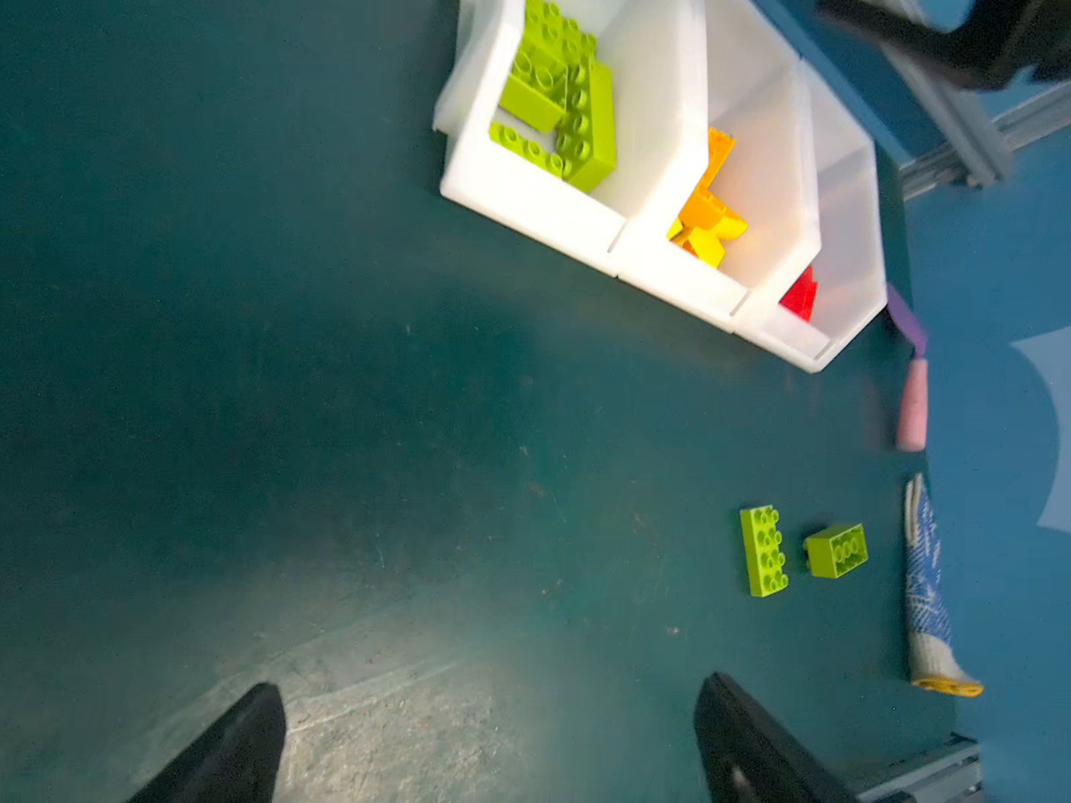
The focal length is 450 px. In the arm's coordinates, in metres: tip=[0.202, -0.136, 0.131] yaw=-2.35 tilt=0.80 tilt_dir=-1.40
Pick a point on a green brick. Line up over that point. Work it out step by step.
Green brick: at (584, 138)
Where the gripper would land: (337, 607)
Error right in the image ≈ 0.125 m
Error up in the image ≈ 0.245 m
Image right, in the arm's axes = (cos(yaw), sin(yaw)) = (cos(-2.35), sin(-2.35)) = (-0.703, -0.711)
Image up, in the arm's axes = (-sin(yaw), cos(yaw)) = (0.711, -0.703)
Move = error right × image right + error up × image up = 0.125 × (-0.703, -0.711) + 0.245 × (0.711, -0.703) = (0.086, -0.261) m
Goal = tip + move = (0.202, -0.136) + (0.086, -0.261) = (0.288, -0.397) m
Distance to move = √(0.086² + (-0.261)²) = 0.275 m
Already lined up (within 0.02 m)? 0.275 ≥ 0.02, so no
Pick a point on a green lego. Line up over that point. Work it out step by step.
Green lego: at (763, 539)
Where the gripper would land: (337, 607)
Error right in the image ≈ 0.317 m
Error up in the image ≈ 0.018 m
Image right, in the arm's axes = (cos(yaw), sin(yaw)) = (cos(-2.35), sin(-2.35)) = (-0.703, -0.711)
Image up, in the arm's axes = (-sin(yaw), cos(yaw)) = (0.711, -0.703)
Move = error right × image right + error up × image up = 0.317 × (-0.703, -0.711) + 0.018 × (0.711, -0.703) = (-0.210, -0.238) m
Goal = tip + move = (0.202, -0.136) + (-0.210, -0.238) = (-0.008, -0.374) m
Distance to move = √((-0.210)² + (-0.238)²) = 0.317 m
Already lined up (within 0.02 m)? 0.317 ≥ 0.02, so no
